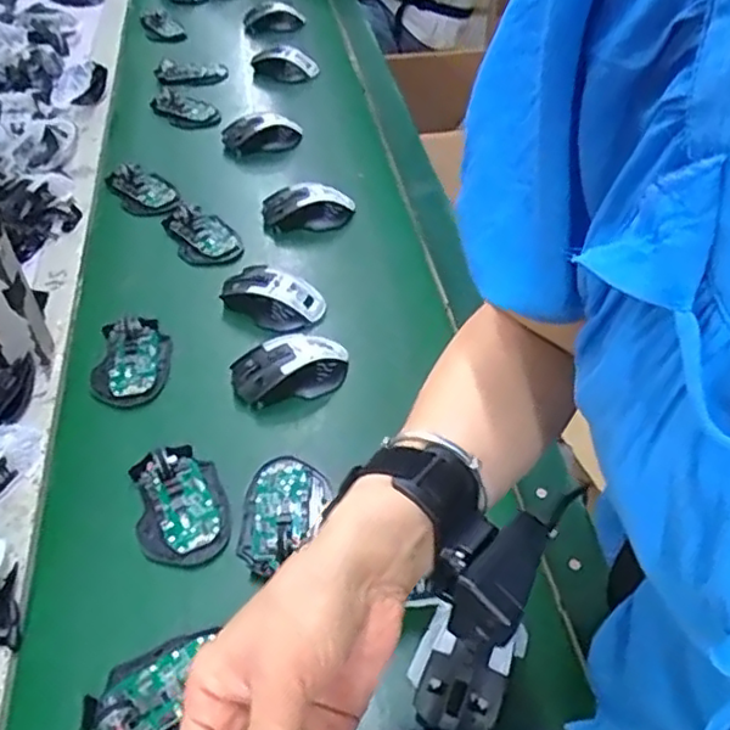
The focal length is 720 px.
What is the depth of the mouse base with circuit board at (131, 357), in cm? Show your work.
Edge pixels: (130, 317), (130, 409)
Actual size ~ 9.2 cm
Apparent size = 409 - 317 = 92 px
Depth = focal length * actual size / apparent size = 720 * 9.2 / 92 = 72.0 cm
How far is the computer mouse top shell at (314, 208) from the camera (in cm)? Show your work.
Edge pixels: (261, 210), (355, 206)
Actual size ~ 11.7 cm
Apparent size = sqrt((355 - 261)**2 + (210 - 206)**2) = 94 px
Depth = focal length * actual size / apparent size = 720 * 11.7 / 94 = 89.6 cm
